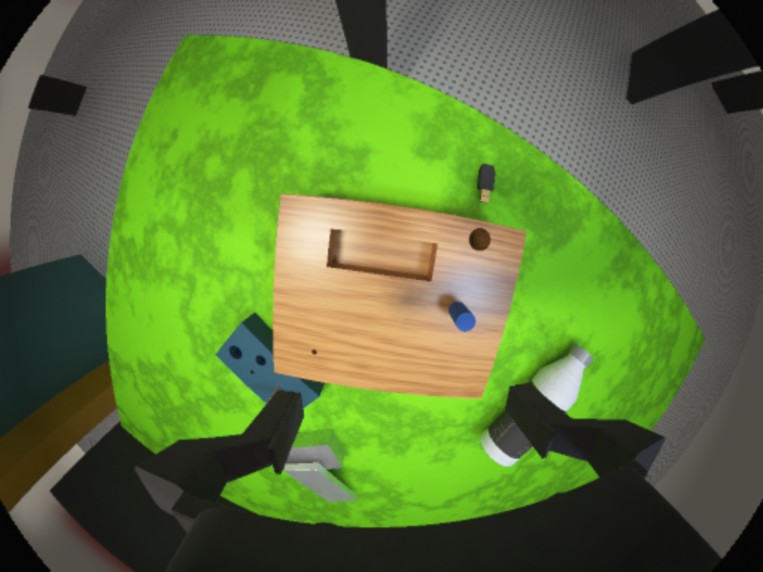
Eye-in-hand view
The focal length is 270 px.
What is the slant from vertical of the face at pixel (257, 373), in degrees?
89
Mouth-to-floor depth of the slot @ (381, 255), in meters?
0.02
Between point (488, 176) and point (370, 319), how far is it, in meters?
0.17
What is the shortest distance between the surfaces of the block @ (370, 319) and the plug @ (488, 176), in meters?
0.02
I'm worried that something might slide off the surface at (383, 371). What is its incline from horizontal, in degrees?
0
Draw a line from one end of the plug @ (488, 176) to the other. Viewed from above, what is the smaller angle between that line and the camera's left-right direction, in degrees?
83
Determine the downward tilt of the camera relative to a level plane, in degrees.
76
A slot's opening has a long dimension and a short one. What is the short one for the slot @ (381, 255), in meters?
0.03
